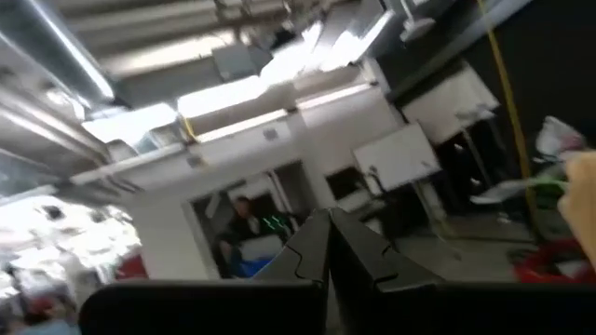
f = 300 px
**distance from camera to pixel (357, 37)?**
3.64 m

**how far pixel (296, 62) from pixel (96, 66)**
2.02 m

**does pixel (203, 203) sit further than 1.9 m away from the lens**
Yes

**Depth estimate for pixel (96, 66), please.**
2.33 m

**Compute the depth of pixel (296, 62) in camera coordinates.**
3.54 m

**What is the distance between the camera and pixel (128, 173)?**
4.23 m

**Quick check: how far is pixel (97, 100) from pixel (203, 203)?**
2.10 m

